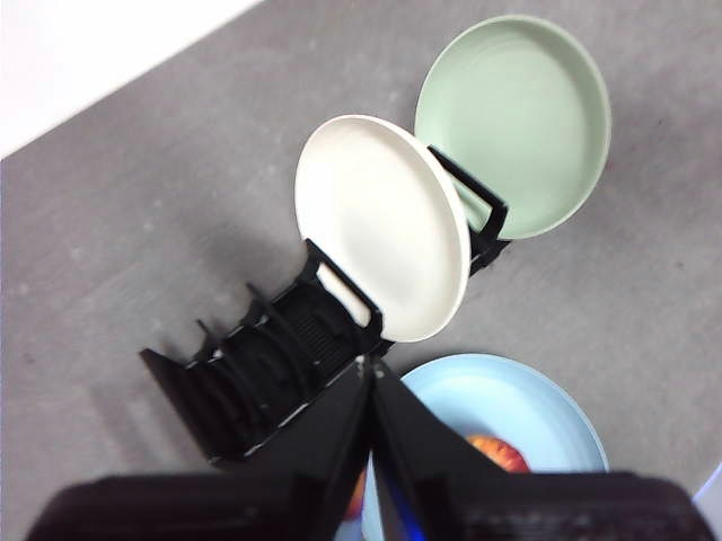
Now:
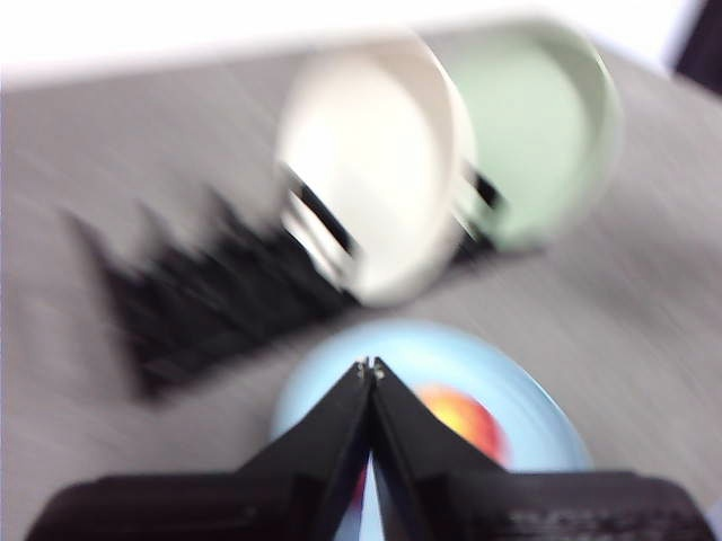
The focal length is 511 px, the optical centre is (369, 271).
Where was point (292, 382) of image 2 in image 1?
hidden
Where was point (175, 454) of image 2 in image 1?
hidden
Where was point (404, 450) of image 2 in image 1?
on the gripper
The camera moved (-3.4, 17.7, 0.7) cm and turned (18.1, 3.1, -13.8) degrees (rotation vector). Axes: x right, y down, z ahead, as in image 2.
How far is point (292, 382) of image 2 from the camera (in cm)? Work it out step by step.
Same point in image 1: hidden, so can't triangulate
Depth ≈ 39.1 cm
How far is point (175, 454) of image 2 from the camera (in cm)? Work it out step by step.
Same point in image 1: hidden, so can't triangulate
Depth ≈ 34.4 cm
